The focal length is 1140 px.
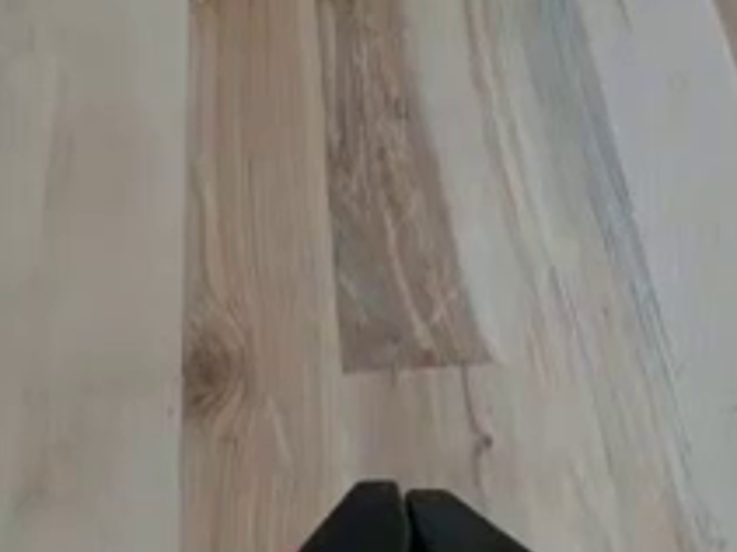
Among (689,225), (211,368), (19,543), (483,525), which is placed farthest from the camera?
(689,225)

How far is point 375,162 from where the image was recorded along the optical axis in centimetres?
35.4

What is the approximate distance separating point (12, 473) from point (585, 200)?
0.595 feet

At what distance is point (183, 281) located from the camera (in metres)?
0.329

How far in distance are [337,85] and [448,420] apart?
0.128 meters

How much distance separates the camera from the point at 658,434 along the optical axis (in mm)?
296

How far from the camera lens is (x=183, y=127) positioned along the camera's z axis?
36.6 cm

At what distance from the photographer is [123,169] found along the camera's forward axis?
1.168ft

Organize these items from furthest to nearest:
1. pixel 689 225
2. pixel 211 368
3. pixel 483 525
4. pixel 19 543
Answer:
pixel 689 225 > pixel 211 368 > pixel 19 543 > pixel 483 525

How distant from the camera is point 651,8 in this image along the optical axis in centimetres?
39.1

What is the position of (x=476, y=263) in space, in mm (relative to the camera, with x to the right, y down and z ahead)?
(30, -3, 330)

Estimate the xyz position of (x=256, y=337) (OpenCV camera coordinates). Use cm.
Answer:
(-3.2, 1.7, 31.7)

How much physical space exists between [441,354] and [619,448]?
2.10 inches

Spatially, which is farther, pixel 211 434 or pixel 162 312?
pixel 162 312

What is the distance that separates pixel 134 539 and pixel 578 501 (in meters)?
0.112

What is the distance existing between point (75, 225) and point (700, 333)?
0.184 meters

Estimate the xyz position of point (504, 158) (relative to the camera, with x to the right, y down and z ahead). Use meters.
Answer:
(0.041, -0.035, 0.353)

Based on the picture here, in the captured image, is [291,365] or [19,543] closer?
[19,543]

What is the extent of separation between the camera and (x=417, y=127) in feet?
1.188

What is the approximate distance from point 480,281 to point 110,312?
0.348 ft

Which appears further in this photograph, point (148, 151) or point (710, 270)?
point (148, 151)

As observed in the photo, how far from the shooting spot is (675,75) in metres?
0.372

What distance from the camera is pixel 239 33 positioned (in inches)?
15.36
